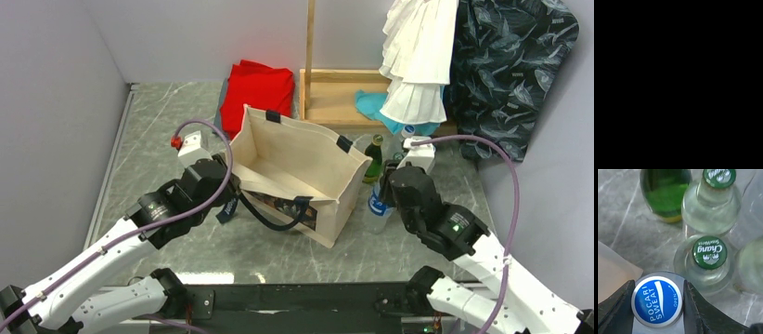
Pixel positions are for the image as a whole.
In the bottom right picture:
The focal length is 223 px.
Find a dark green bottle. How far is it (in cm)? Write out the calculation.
Position in the image: (663, 178)
Edge pixels: (640, 174), (691, 174)
Size in pixels = 691 - 640 = 51 px
Real size ~ 5.7 cm
Depth = focal length * real size / size in pixels = 223 * 5.7 / 51 = 24.9 cm
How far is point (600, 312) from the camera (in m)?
0.091
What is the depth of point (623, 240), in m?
0.355
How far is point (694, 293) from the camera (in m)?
0.118
